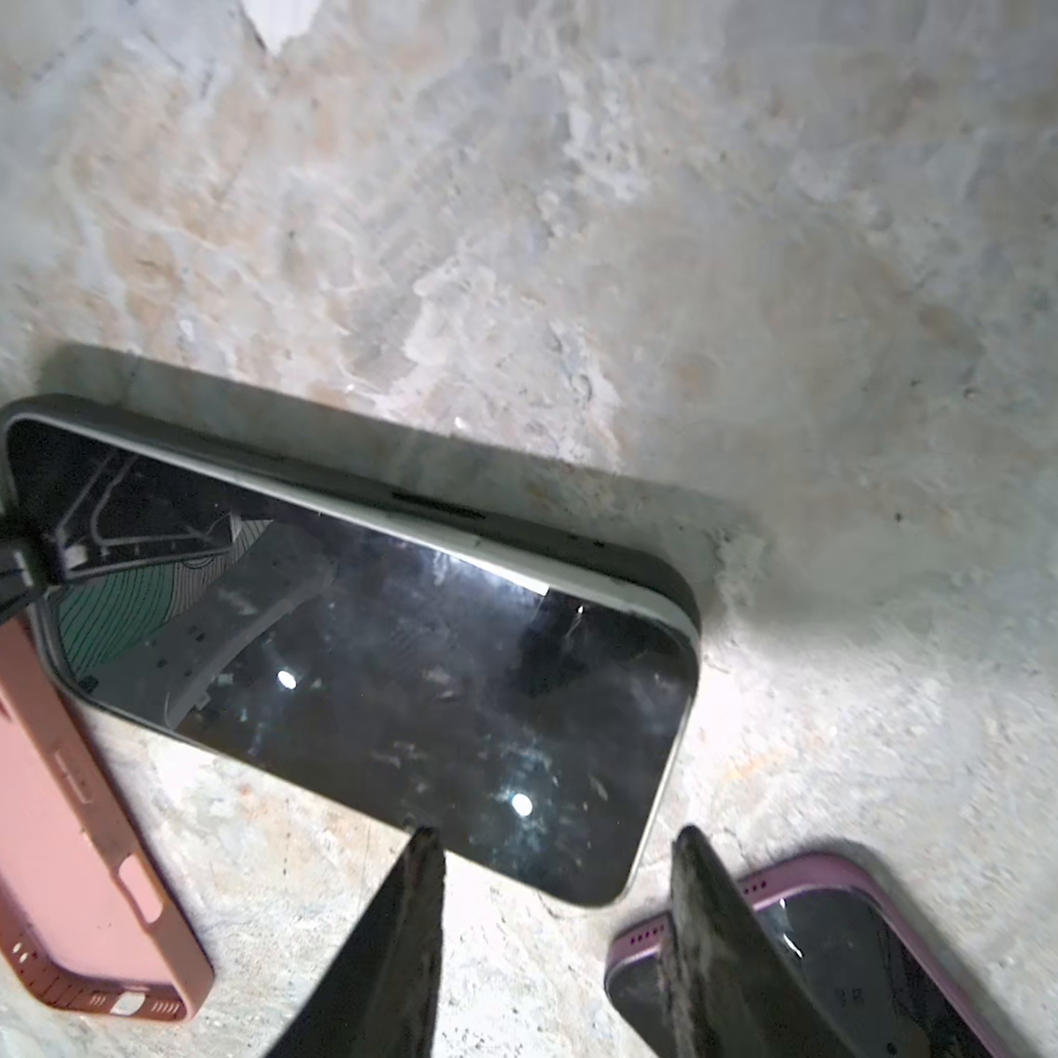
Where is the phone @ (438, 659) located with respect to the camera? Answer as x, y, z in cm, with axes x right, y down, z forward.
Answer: (-2.3, 2.6, 11.8)
